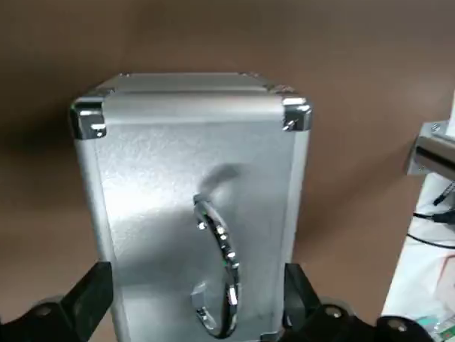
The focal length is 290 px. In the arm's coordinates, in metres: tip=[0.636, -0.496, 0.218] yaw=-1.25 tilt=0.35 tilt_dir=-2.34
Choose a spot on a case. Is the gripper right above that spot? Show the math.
Case: at (170, 213)
Where the gripper would land: (191, 208)
Gap right in the picture ≈ -0.015 m
Gap up in the picture ≈ -0.002 m
Picture right, in the arm's axes = (cos(yaw), sin(yaw)) = (cos(-1.25), sin(-1.25)) = (0.315, -0.949)
Picture up, in the arm's axes = (-sin(yaw), cos(yaw)) = (0.949, 0.315)
Move = gap right * picture right + gap up * picture up = -0.015 * (0.315, -0.949) + (-0.002) * (0.949, 0.315) = (-0.007, 0.014) m
New position = tip + move = (0.636, -0.496) + (-0.007, 0.014) = (0.629, -0.482) m
Distance to move = sqrt((-0.007)^2 + 0.014^2) = 0.016 m
Lined up (within 0.02 m)? 0.016 < 0.02, so yes
